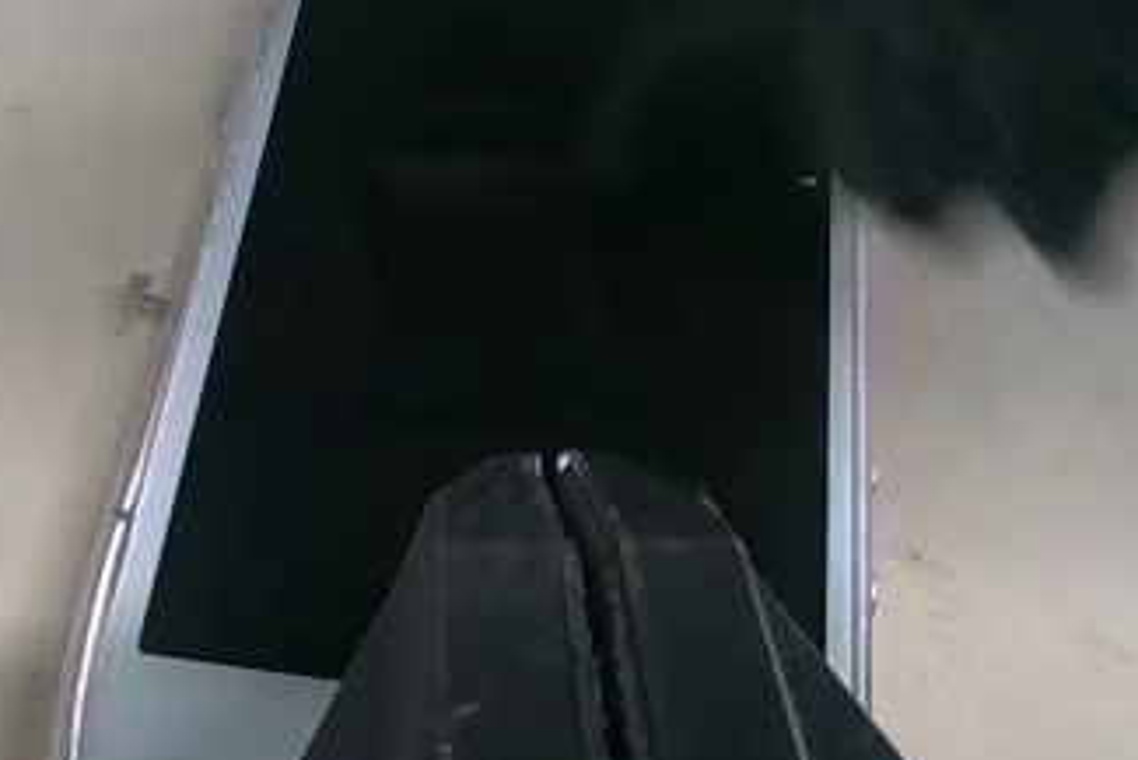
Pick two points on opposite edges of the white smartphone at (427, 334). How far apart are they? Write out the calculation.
True size ~ 5.7 cm
Edges: (173, 334), (859, 334)
Size in the image = 859 - 173 = 686 px
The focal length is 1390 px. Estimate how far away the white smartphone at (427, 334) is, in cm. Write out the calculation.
Depth = focal length * true size / size in the image = 1390 * 5.7 / 686 = 11.5 cm
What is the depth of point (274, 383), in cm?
11.1
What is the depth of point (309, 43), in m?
0.127
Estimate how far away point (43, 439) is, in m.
0.116
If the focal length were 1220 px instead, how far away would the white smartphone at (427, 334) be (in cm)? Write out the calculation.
Depth = focal length * true size / size in the image = 1220 * 5.7 / 686 = 10.1 cm
